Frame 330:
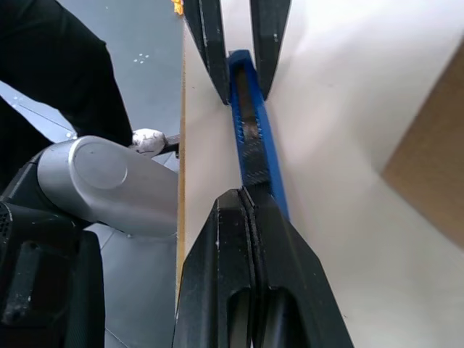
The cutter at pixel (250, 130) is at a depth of 12.1 cm.
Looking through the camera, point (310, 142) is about 12.7 cm away.
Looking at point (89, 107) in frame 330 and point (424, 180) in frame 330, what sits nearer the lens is point (424, 180) in frame 330.
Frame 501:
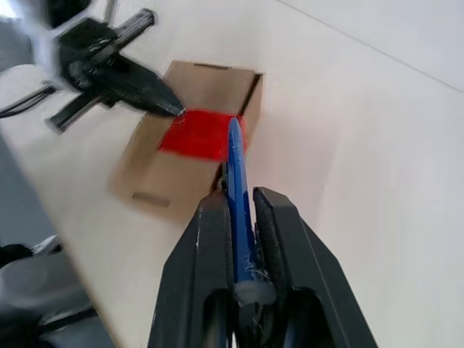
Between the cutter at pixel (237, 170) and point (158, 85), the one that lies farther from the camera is point (158, 85).
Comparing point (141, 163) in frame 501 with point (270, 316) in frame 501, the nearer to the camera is point (270, 316) in frame 501.
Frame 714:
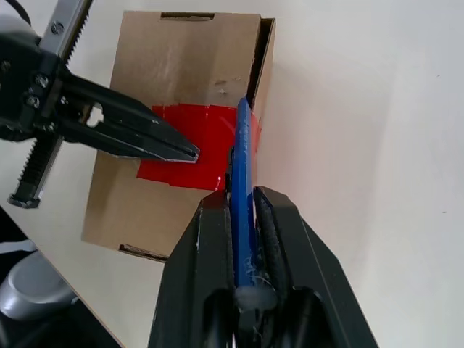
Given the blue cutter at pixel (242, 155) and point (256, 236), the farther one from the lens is the blue cutter at pixel (242, 155).
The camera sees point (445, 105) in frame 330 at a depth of 6.5 cm.
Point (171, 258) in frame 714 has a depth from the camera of 6.4 cm.
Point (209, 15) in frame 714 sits 15.7 cm from the camera.
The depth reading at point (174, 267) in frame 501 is 6.3 cm.
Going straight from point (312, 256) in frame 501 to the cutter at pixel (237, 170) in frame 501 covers 3.9 cm.
